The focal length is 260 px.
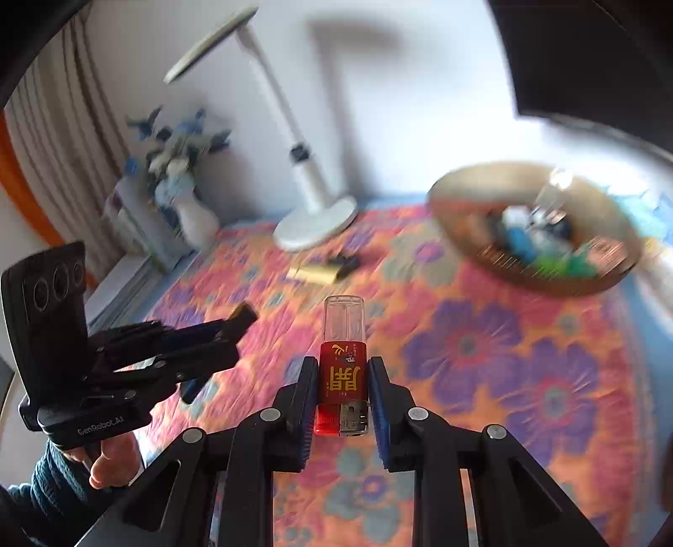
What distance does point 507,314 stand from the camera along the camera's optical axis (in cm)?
21.2

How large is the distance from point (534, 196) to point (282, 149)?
48.4cm

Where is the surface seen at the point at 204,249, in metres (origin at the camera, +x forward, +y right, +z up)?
(0.560, -0.327, 0.119)

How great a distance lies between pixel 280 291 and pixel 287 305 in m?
0.036

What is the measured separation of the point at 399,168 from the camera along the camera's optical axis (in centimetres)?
43.5

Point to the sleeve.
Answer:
[46,492]

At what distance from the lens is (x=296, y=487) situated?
0.163 metres

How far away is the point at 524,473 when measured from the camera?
0.045 metres

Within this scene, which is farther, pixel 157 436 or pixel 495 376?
pixel 157 436

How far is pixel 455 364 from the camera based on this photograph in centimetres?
19.9

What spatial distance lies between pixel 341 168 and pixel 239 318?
429 mm

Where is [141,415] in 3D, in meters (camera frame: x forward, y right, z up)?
(0.088, -0.095, -0.056)

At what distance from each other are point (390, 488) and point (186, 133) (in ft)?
2.307

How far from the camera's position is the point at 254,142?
47.9 cm

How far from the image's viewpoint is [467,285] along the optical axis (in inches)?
9.98

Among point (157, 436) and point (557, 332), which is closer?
point (557, 332)

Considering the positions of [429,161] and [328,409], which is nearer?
[328,409]

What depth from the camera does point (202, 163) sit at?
55.3cm
